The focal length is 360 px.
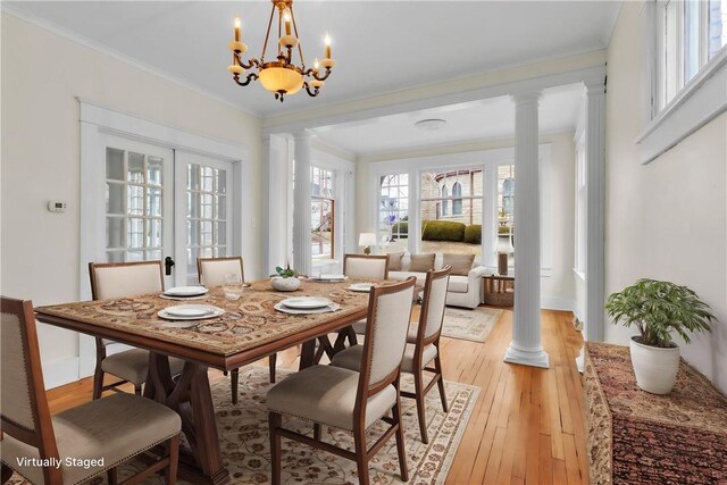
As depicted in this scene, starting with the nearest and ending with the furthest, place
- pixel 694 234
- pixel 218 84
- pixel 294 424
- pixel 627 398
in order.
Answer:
pixel 627 398
pixel 694 234
pixel 294 424
pixel 218 84

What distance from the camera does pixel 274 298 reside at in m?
2.07

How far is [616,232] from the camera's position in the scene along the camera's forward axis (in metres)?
2.59

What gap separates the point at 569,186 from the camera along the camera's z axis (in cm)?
541

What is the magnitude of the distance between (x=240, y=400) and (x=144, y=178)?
7.80ft

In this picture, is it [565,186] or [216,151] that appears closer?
[216,151]

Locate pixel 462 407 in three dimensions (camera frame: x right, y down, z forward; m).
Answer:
(0.67, 1.11, 2.43)

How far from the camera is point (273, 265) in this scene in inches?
186

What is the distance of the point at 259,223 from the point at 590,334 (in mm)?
3819

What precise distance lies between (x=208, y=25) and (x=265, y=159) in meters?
2.05

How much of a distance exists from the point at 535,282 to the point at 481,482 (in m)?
2.01

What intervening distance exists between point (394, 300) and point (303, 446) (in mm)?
1117

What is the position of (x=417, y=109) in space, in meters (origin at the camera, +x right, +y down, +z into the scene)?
(0.57, -1.39, 3.79)

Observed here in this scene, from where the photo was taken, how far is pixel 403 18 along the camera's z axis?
8.79 feet

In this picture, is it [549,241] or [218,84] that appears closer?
[218,84]

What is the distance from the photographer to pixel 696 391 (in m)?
1.10

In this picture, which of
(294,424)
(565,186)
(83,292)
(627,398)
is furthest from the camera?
(565,186)

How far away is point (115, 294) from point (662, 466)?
8.65 ft

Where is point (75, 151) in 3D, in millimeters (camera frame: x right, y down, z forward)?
(-2326, -734, 2924)

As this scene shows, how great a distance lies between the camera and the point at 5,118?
253 centimetres

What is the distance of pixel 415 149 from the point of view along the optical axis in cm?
666

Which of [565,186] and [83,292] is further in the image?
[565,186]

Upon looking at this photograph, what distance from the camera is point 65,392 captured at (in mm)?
2676
